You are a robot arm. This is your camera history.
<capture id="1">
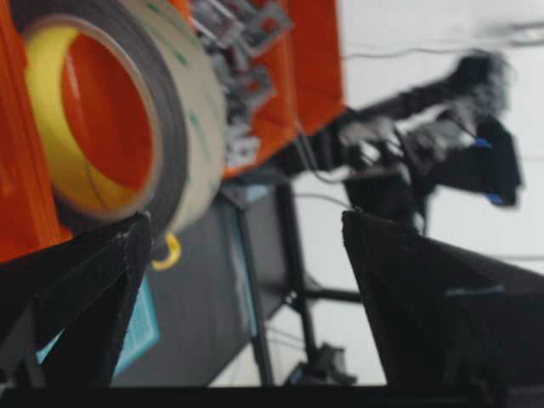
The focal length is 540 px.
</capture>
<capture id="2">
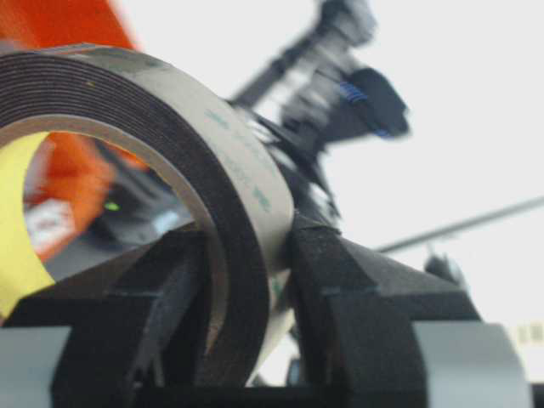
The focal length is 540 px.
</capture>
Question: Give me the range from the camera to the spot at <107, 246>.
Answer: 69.7 cm

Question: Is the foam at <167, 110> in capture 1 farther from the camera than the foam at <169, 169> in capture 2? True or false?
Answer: True

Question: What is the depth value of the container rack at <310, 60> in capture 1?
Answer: 45.5 cm

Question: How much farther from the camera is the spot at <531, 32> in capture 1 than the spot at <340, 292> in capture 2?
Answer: 162.6 cm

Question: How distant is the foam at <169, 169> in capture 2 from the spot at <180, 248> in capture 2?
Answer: 1.8 cm

